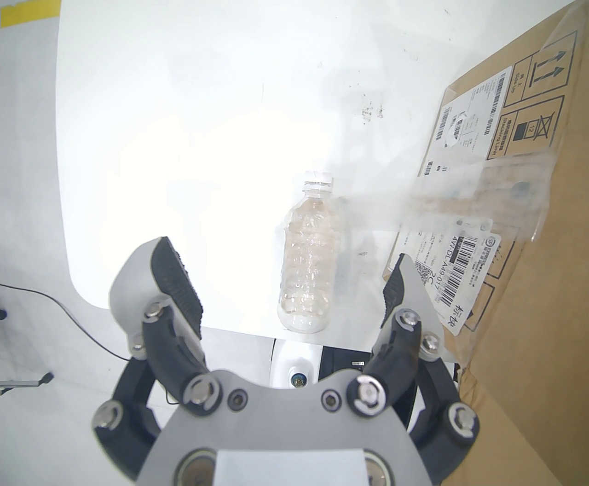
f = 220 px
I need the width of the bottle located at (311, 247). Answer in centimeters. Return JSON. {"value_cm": 5.7}
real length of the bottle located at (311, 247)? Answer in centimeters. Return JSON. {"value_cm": 19.1}
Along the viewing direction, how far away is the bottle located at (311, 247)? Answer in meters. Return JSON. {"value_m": 0.228}
